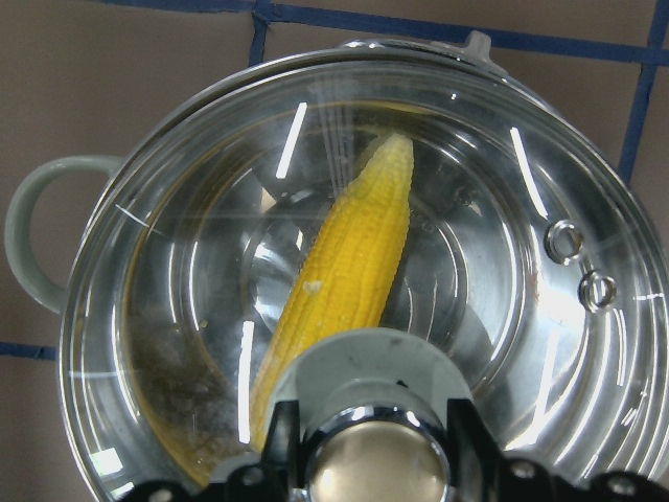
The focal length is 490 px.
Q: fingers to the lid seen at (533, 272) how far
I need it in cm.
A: 13.4 cm.
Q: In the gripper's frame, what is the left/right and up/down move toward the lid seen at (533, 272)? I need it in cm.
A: Right: 8.9 cm, then up: 3.7 cm.
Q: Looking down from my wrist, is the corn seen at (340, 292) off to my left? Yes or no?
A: Yes.
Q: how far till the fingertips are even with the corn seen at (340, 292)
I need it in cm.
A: 7.9 cm.
